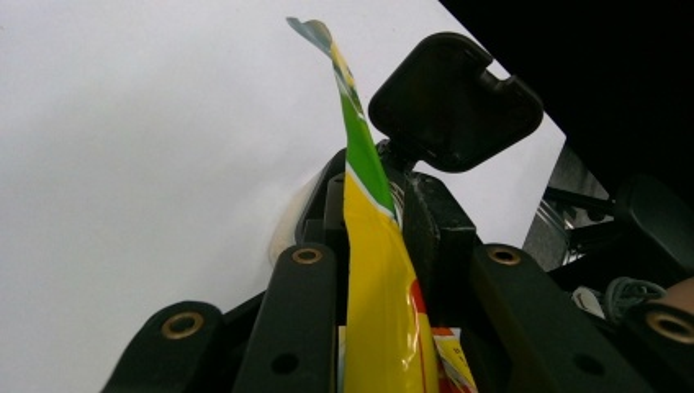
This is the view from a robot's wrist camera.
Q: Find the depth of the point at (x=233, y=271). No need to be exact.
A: 24 cm
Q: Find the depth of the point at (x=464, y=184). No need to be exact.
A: 35 cm
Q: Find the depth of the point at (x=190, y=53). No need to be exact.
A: 27 cm
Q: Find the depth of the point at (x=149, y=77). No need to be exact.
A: 25 cm
